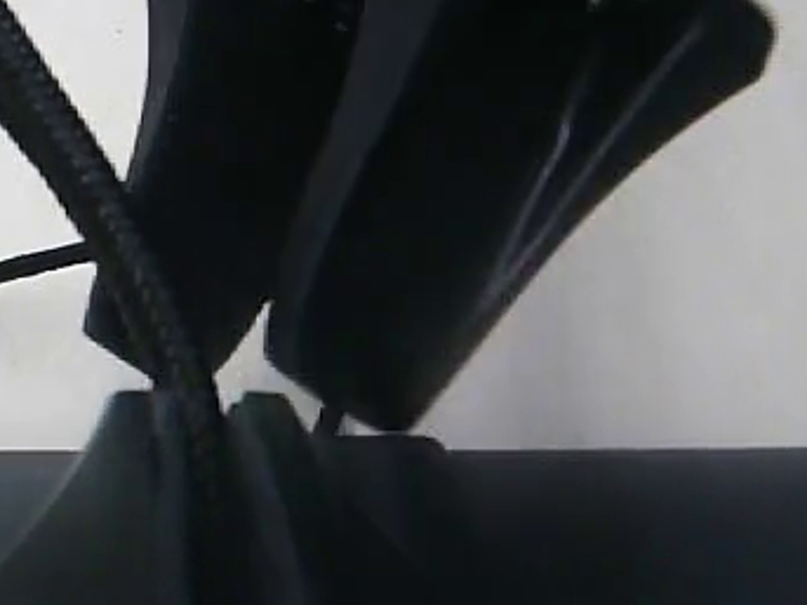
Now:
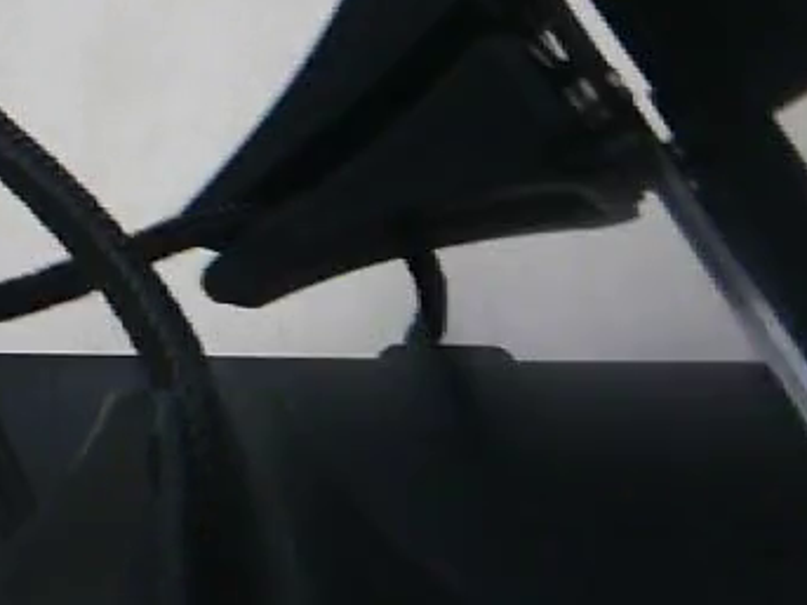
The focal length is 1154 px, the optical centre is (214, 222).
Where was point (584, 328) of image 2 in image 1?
[517, 405]
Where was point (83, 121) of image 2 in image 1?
[43, 217]
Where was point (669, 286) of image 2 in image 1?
[593, 363]
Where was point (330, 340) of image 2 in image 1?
hidden
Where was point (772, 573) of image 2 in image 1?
out of view
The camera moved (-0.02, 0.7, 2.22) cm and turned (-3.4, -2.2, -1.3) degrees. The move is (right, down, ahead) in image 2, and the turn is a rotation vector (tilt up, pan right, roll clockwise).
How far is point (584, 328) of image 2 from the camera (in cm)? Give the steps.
Same point in image 1: (517, 405)
Lens distortion: small
Corrected for the turn = (517, 405) rotated by (3.4, 2.2, 1.3) degrees = (559, 344)
Disparity in x = 559 - 584 = -25 px
Pixels from centre = 559 - 214 = 345 px
Depth = (focal length × move right - pixels from centre × move ahead) / disparity = (1154 × (-0.02) - 345 × 2.22) / (-25) = (-23.08 - 765.9) / (-25) = -788.98 / (-25) = 31.6 cm
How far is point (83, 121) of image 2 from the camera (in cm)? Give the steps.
Same point in image 1: (43, 217)
Lens distortion: small
Corrected for the turn = (43, 217) rotated by (3.4, 2.2, 1.3) degrees = (89, 145)
Disparity in y = 145 - 121 = 24 px
Pixels from centre = 145 - 222 = -77 px
Depth = (focal length × move down - pixels from centre × move ahead) / disparity = (1154 × 0.7 - (-77) × 2.22) / 24 = (807.8 - (-170.94)) / 24 = 978.74 / 24 = 40.8 cm
